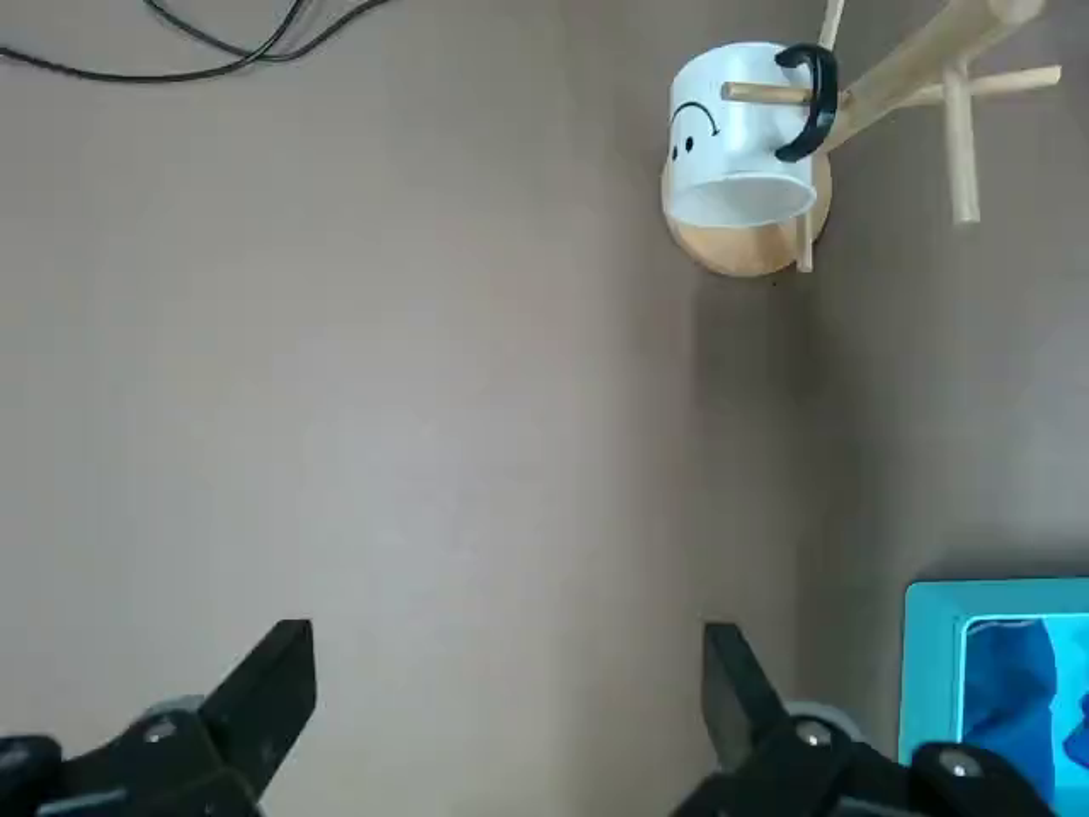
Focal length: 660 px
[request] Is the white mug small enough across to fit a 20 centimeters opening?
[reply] Yep
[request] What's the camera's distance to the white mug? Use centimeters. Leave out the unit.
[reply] 38.2
